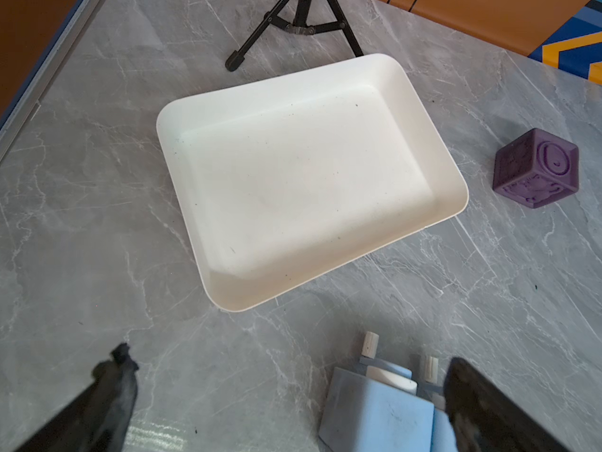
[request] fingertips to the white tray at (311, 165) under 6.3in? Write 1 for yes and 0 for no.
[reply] 0
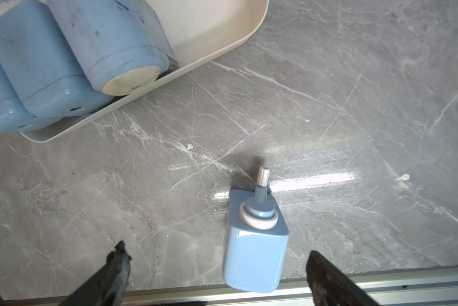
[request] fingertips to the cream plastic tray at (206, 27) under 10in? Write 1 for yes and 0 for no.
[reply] 1
